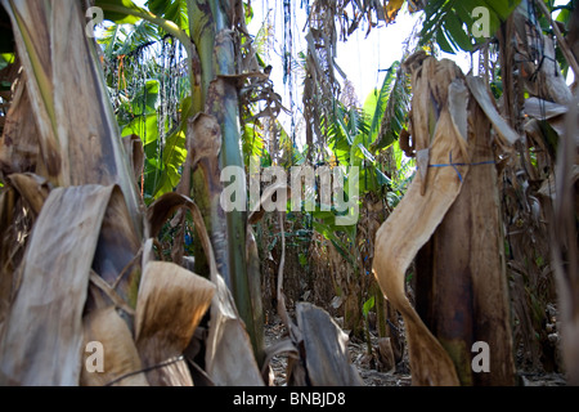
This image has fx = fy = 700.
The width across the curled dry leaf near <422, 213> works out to 0.4 ft.
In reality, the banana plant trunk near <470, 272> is 0.7 ft wide.
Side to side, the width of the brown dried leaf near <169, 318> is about 0.4 ft.
